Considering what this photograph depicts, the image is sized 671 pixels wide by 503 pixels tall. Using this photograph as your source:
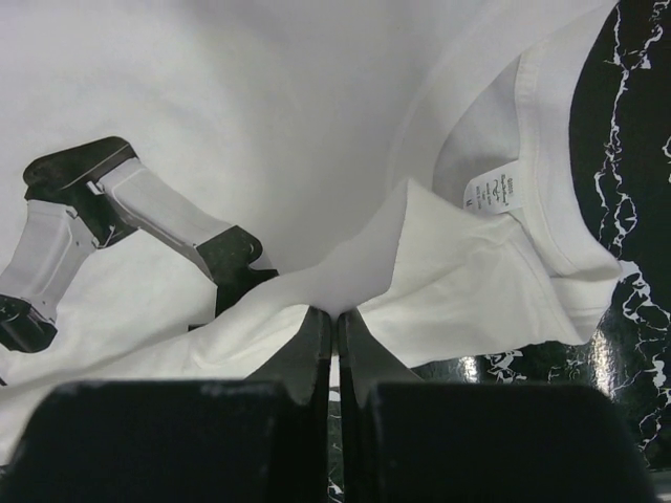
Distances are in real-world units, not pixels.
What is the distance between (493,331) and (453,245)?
7.3 centimetres

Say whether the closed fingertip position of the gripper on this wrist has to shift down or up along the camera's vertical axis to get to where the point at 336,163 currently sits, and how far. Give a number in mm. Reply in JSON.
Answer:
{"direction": "up", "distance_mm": 70}

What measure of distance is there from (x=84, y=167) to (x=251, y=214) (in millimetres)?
99

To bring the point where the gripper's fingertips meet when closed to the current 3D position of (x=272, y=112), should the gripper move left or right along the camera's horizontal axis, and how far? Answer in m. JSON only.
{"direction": "left", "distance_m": 0.033}

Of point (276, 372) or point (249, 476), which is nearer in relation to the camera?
point (249, 476)

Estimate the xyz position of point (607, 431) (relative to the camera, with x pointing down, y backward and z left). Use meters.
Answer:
(0.014, -0.032, -0.021)

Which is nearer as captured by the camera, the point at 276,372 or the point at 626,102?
the point at 276,372

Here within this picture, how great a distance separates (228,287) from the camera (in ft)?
0.906

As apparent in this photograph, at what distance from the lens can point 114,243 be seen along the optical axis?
263 mm

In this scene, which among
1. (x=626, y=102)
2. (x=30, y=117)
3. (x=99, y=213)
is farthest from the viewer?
(x=99, y=213)

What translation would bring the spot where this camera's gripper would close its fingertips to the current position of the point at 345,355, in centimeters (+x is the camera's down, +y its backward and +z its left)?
(0.3, 5.6, -0.3)

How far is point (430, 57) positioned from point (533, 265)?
129 millimetres

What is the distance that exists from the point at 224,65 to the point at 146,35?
39 millimetres

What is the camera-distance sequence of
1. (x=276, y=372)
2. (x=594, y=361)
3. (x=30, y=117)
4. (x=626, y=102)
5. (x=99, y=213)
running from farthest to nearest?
1. (x=594, y=361)
2. (x=99, y=213)
3. (x=30, y=117)
4. (x=626, y=102)
5. (x=276, y=372)

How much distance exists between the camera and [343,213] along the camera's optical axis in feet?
0.792

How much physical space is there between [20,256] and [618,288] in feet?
1.288

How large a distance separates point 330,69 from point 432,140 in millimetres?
63

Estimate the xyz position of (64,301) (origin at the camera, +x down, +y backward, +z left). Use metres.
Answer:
(0.033, -0.292, 0.198)

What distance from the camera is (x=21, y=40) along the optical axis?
0.202 m

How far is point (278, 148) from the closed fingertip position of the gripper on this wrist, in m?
0.112

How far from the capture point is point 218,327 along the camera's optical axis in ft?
0.885

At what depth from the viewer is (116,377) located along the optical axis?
0.313 meters

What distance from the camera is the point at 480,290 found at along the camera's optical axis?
0.255 meters

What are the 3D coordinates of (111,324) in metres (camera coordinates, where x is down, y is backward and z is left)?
(0.051, -0.301, 0.169)

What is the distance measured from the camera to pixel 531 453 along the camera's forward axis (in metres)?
0.031

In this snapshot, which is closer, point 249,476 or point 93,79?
point 249,476

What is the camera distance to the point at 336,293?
137 mm
